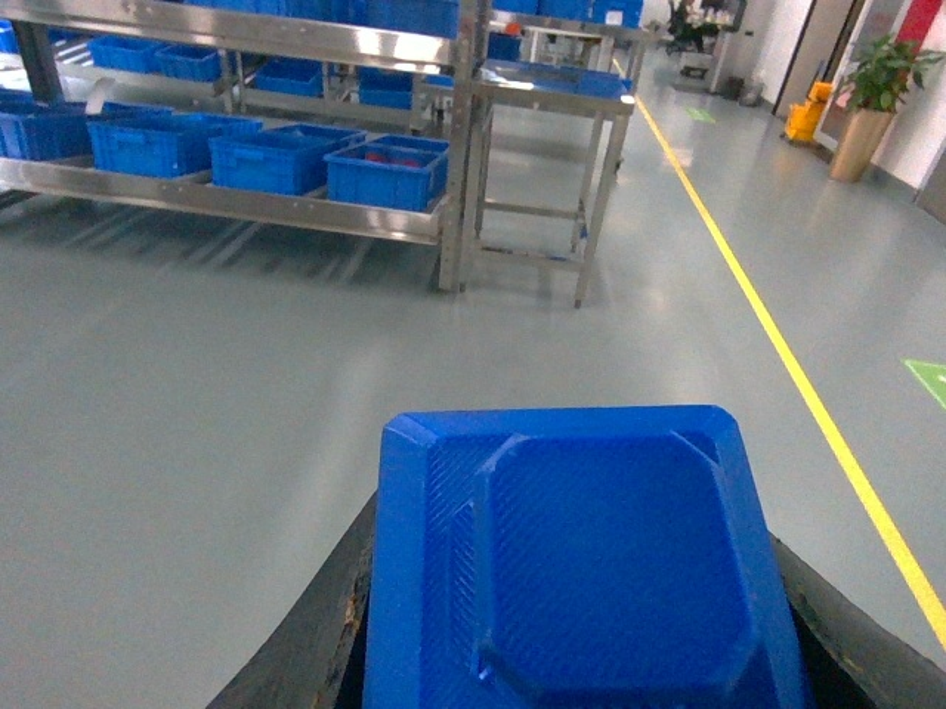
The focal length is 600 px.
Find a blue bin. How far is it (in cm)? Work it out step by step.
Pixel: (572, 560)
Endpoints: (374, 557), (773, 557)
Span in the image = 773 − 374 = 399 px
Actual span ≈ 4.6 cm
Depth = focal length × actual span / span in the image = 600 × 4.6 / 399 = 6.9 cm
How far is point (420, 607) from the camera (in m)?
0.063
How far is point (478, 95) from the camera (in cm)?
193.7
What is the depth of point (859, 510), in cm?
157.3
